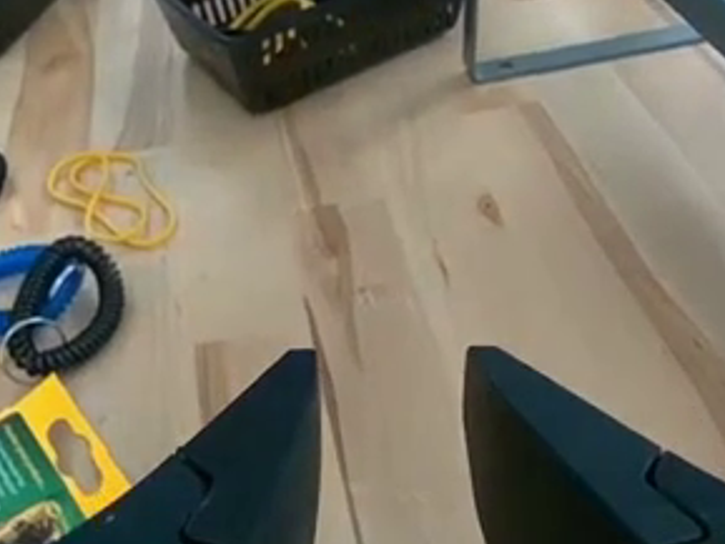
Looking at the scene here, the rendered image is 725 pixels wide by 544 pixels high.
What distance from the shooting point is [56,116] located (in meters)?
0.42

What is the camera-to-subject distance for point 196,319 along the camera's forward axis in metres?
0.31

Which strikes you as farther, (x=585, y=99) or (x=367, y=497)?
(x=585, y=99)

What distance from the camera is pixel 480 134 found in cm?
38.2

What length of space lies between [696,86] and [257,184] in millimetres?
215

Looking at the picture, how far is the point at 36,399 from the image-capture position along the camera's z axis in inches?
10.80

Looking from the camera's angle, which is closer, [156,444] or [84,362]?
[156,444]

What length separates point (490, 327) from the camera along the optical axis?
300 mm

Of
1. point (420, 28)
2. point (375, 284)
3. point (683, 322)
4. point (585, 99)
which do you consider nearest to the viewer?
point (683, 322)

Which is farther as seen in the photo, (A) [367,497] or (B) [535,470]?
(A) [367,497]

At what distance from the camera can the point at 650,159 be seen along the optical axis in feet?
1.18

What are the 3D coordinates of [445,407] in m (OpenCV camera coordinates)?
(0.028, 0.045, 0.278)

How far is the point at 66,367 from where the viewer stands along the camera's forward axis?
0.980 feet

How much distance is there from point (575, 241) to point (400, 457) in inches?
4.73

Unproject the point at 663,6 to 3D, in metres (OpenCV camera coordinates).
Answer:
(0.165, -0.146, 0.450)

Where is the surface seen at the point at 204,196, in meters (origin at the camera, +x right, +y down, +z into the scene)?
(-0.071, -0.034, 0.363)

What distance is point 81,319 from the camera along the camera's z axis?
314 mm

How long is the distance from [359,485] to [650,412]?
9.8 cm

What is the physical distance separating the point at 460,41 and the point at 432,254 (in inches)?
6.44

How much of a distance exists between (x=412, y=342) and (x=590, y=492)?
228 millimetres

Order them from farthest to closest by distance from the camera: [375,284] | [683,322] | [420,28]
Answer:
[420,28], [375,284], [683,322]

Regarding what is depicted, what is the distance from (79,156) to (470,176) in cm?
18.7

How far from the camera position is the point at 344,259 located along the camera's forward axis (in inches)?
13.00
